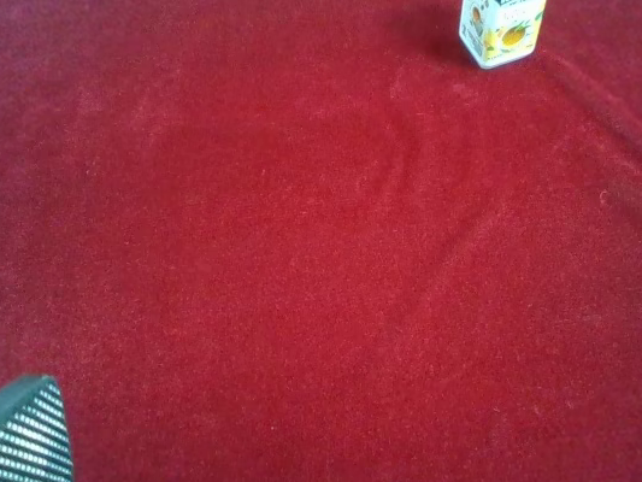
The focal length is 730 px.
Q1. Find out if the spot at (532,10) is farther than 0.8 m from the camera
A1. no

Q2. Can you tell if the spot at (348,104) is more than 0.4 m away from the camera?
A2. yes

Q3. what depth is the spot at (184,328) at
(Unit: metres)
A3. 0.406 m

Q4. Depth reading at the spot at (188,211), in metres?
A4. 0.451 m

